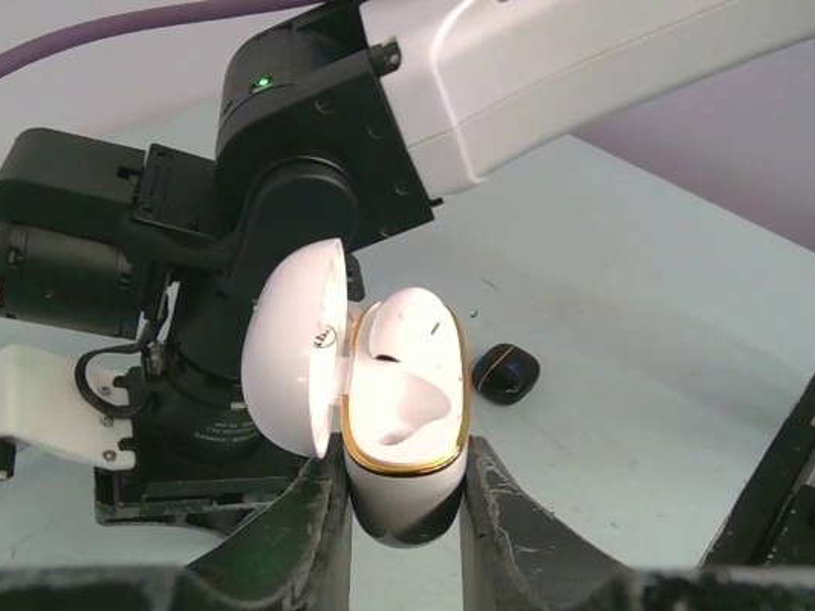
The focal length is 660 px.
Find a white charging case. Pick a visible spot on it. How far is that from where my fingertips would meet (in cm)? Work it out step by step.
Where the fingertips would meet: at (414, 446), depth ≈ 14.9 cm
White charging case: at (373, 370), depth ≈ 12.2 cm
Forward = object depth - fingertip depth = 12.2 - 14.9 = -2.7 cm
Right of the fingertips ≈ -0.7 cm
Down from the fingertips ≈ -1.7 cm
Distance = sqrt(forward^2 + right^2 + down^2) = sqrt((-2.7)^2 + (-0.7)^2 + (-1.7)^2) = 3.3 cm
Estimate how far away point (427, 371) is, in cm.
12.3
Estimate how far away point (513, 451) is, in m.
0.47
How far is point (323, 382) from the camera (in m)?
0.11
